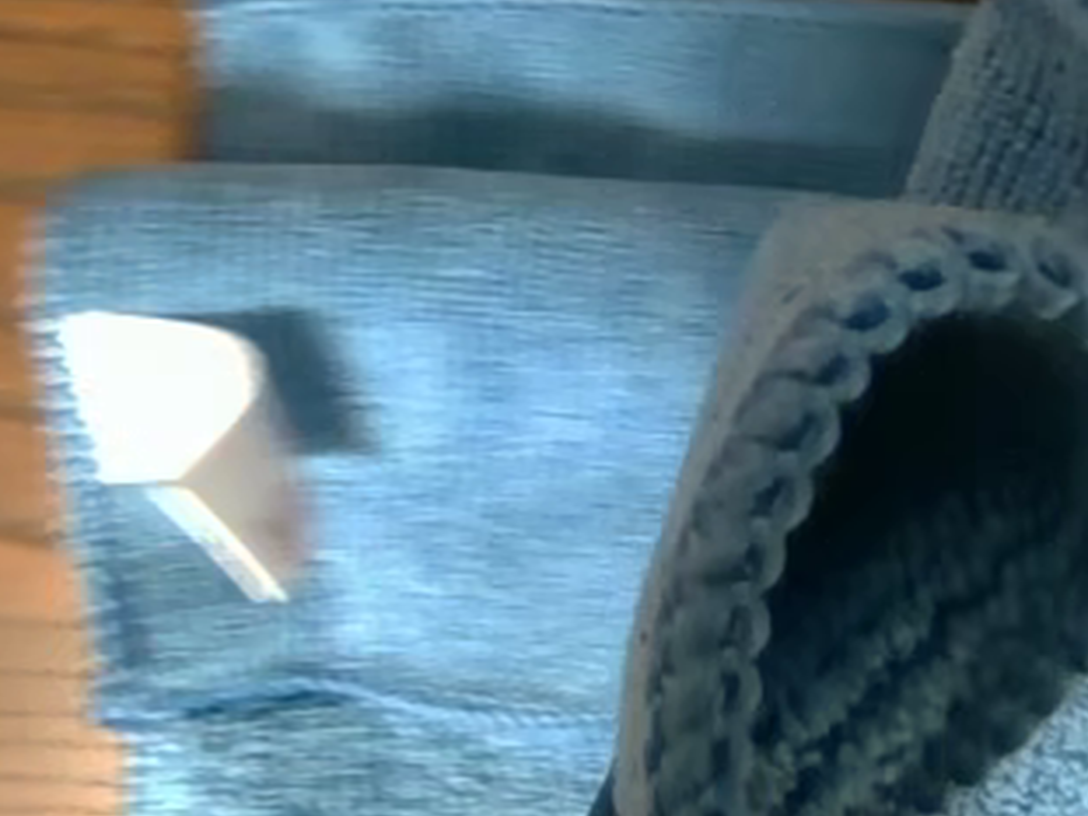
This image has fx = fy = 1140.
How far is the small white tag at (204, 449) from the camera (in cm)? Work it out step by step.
Real size ≈ 2.2 cm
Opposite edges: (98, 477), (277, 430)
Size in the image = √((277 − 98)² + (477 − 430)²) = 185 px
Distance from the camera = focal length × real size ÷ size in the image = 1140 × 2.2 ÷ 185 = 13.6 cm
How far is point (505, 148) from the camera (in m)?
0.145
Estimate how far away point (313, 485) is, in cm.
13.7
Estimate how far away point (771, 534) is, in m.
0.071
